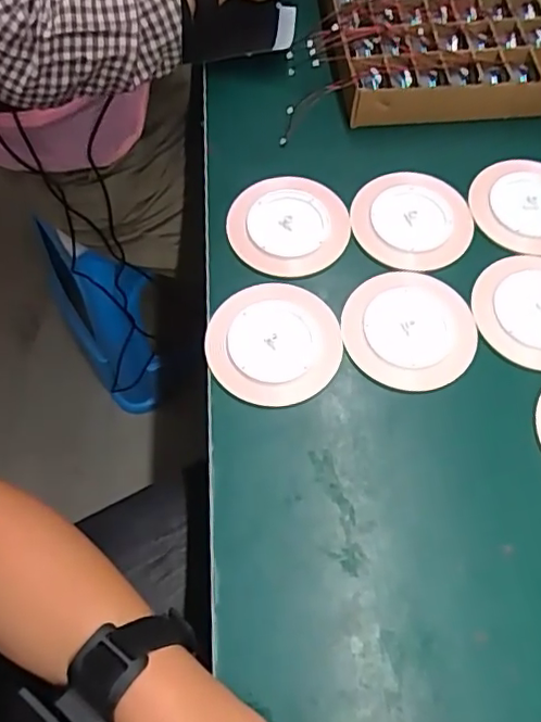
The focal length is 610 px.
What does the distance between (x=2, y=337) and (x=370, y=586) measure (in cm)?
115.3

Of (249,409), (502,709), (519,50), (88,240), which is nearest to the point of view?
(502,709)

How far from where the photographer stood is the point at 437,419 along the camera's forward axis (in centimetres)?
43.6

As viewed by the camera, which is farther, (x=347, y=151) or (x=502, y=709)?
(x=347, y=151)

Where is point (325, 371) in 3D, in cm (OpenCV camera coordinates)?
(4.1, 0.8, 44.9)

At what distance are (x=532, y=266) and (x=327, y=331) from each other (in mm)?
179

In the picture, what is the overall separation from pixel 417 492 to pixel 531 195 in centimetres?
28.3

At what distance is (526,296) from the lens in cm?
47.0

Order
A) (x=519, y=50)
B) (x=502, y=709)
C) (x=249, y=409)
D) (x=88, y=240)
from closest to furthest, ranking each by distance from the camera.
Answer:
(x=502, y=709) → (x=249, y=409) → (x=519, y=50) → (x=88, y=240)

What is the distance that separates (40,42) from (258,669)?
0.46 meters

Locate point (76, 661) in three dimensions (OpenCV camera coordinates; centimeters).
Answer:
(-10.6, 16.5, 33.7)

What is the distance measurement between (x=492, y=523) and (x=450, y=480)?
38 mm

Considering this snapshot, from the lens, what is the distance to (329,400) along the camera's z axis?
1.456 feet

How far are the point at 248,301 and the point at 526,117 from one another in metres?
0.33

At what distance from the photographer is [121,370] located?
1.10m

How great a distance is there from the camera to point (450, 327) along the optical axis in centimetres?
45.8

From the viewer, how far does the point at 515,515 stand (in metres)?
0.41

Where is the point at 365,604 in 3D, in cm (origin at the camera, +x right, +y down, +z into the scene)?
(6.0, 15.3, 38.4)

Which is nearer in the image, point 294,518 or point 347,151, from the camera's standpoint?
point 294,518

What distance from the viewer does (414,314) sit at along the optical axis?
0.46 m

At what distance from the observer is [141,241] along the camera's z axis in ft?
2.58

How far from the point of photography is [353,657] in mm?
371

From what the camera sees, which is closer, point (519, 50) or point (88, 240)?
point (519, 50)
